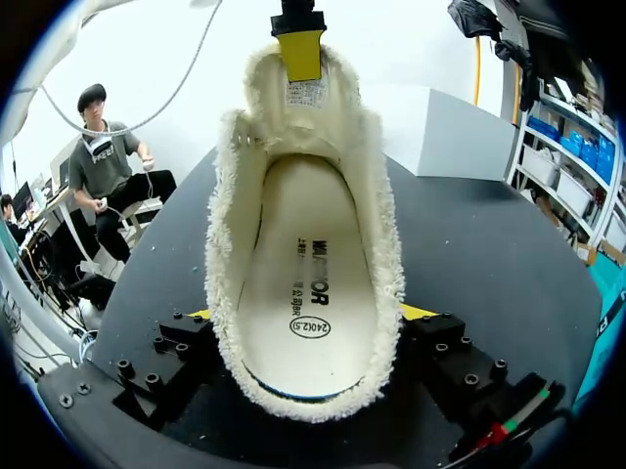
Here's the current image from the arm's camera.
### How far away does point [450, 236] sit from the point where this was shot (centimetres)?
Around 17.0 cm.

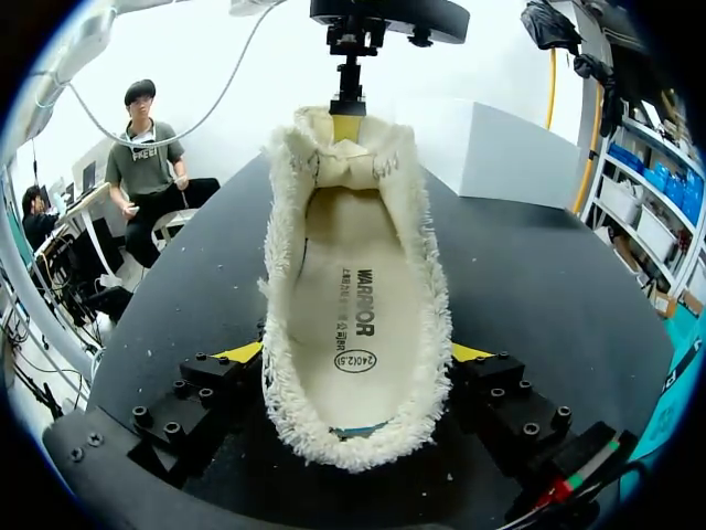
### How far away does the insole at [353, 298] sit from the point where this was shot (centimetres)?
Around 12.9 cm.

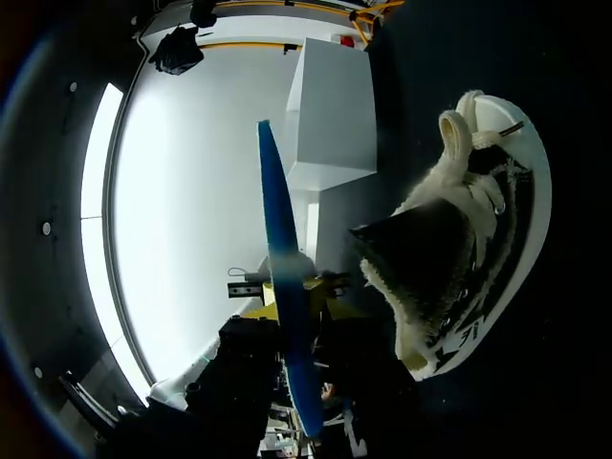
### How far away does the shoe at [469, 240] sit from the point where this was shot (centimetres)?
Around 7.7 cm.

